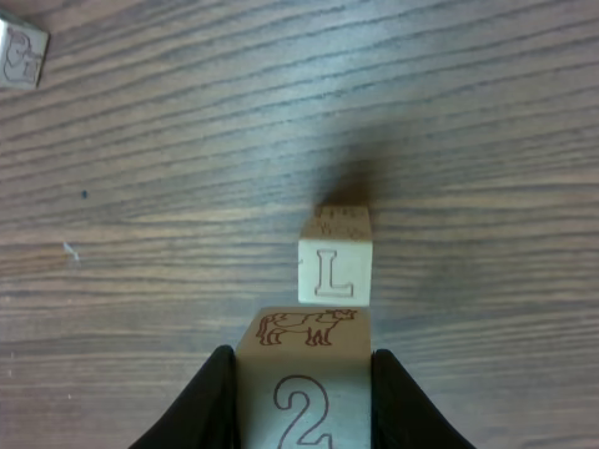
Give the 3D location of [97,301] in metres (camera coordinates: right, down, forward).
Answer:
(-0.123, 0.047, 0.253)

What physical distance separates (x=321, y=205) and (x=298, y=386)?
143 millimetres

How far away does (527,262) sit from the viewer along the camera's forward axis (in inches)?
8.43

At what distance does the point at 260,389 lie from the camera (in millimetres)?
85

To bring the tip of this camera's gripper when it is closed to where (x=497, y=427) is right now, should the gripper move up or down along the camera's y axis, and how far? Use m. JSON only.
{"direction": "down", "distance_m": 0.091}

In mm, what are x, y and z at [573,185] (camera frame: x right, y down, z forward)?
(141, -20, 201)

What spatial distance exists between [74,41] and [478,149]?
216 millimetres

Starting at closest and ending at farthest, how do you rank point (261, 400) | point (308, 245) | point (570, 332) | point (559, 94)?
1. point (261, 400)
2. point (308, 245)
3. point (559, 94)
4. point (570, 332)

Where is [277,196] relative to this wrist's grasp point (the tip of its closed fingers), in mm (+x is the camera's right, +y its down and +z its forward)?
(-16, -50, 127)

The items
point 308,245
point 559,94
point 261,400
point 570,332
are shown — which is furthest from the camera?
point 570,332

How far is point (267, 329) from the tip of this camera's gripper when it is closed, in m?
0.015

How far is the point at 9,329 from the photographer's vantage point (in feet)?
0.875

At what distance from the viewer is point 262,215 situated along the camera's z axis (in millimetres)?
225

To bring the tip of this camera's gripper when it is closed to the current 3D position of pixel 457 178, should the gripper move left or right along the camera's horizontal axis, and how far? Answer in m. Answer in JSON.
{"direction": "right", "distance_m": 0.078}

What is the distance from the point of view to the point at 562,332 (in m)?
0.222

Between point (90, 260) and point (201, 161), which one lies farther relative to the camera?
point (90, 260)

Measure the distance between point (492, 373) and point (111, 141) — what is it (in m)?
0.255

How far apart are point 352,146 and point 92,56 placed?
143 millimetres

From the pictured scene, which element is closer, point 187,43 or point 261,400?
point 261,400

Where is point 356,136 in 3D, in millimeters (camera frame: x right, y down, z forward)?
(30, -46, 208)

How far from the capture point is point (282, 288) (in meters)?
0.236

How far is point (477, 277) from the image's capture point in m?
0.220

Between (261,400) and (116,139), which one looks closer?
(261,400)

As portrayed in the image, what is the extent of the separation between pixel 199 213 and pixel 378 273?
0.349 ft

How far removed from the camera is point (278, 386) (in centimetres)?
8.5

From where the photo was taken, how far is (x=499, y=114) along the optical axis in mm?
196

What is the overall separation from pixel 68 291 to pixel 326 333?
0.218 metres
